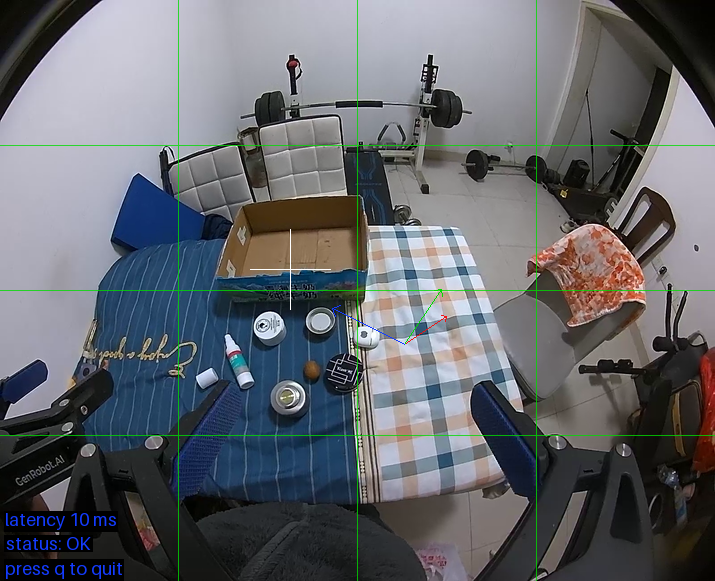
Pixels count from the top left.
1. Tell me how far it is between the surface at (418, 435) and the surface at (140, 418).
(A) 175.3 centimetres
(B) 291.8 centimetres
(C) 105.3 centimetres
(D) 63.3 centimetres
(D) 63.3 centimetres
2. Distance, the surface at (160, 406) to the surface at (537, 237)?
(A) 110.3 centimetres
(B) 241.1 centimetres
(B) 241.1 centimetres
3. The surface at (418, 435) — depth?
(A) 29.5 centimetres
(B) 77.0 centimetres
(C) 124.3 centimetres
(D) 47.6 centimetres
(D) 47.6 centimetres
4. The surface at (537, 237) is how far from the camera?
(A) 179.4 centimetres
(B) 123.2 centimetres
(A) 179.4 centimetres
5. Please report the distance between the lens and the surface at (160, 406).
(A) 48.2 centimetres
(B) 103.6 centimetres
(A) 48.2 centimetres
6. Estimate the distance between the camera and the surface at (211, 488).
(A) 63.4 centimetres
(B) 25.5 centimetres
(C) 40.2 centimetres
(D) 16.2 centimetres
(C) 40.2 centimetres
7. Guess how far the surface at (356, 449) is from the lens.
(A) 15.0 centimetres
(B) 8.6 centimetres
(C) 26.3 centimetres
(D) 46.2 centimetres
(D) 46.2 centimetres
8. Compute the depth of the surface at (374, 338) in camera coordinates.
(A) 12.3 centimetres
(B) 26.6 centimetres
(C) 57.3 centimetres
(C) 57.3 centimetres
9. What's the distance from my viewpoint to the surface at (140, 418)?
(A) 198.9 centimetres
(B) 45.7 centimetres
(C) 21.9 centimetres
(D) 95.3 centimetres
(B) 45.7 centimetres
